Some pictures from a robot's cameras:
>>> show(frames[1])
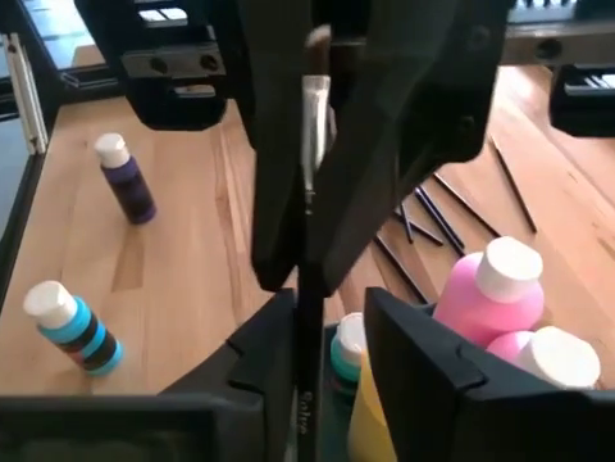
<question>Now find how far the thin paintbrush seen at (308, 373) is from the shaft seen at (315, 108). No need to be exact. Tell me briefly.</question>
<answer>Somewhere around 6 cm.</answer>
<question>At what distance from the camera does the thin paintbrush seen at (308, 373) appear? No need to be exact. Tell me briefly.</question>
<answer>9 cm from the camera.</answer>
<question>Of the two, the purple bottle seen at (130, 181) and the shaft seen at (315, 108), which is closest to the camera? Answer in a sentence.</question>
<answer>Pretty sure it's the shaft.</answer>
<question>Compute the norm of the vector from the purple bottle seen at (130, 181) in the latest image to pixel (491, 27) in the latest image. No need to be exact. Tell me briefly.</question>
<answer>Roughly 38 cm in a straight line.</answer>
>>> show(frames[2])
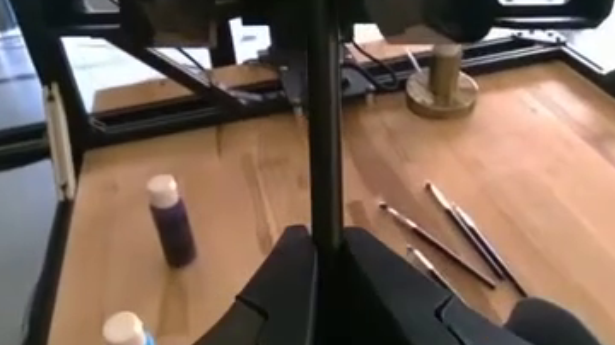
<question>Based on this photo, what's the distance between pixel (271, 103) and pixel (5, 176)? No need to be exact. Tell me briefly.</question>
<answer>Around 189 cm, point to point.</answer>
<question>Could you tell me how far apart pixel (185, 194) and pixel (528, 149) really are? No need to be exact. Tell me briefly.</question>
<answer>42 cm</answer>
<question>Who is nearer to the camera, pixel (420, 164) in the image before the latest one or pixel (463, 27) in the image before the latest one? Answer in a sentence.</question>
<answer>Pixel (463, 27) in the image before the latest one sits closer.</answer>
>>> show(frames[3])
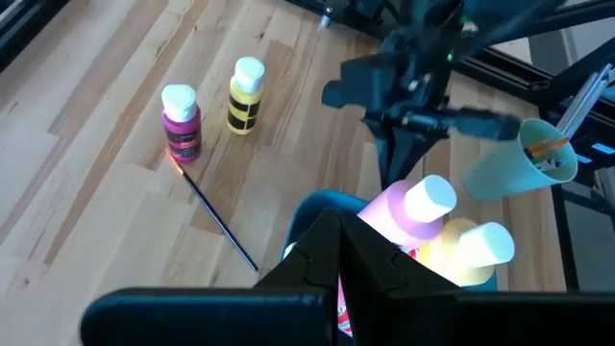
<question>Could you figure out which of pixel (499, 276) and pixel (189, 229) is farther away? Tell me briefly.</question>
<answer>Looks like pixel (499, 276).</answer>
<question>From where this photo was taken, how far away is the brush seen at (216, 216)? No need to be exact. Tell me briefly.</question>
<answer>Depth: 32 cm.</answer>
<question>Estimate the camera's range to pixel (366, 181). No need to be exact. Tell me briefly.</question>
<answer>Maybe 40 cm.</answer>
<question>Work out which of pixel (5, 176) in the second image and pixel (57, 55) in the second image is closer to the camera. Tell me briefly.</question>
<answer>Pixel (57, 55) in the second image.</answer>
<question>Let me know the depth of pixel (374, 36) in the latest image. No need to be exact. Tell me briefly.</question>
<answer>About 51 cm from the camera.</answer>
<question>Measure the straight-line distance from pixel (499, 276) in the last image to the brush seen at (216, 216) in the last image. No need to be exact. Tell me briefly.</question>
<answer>roughly 36 cm</answer>
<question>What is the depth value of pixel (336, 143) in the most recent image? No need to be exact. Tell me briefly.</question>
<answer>41 cm or so.</answer>
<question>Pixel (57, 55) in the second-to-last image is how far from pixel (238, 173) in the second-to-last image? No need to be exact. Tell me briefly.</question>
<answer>roughly 28 cm</answer>
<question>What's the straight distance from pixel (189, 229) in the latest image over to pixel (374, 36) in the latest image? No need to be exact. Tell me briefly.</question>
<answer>Looks like 41 cm.</answer>
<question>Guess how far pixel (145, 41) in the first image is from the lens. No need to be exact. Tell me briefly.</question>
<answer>14 cm, roughly.</answer>
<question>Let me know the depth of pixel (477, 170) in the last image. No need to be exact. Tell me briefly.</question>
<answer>Roughly 41 cm from the viewpoint.</answer>
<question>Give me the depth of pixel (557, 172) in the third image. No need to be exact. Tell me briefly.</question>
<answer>35 cm.</answer>
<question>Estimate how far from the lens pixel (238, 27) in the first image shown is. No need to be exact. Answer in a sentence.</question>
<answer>I'd estimate 11 cm.</answer>
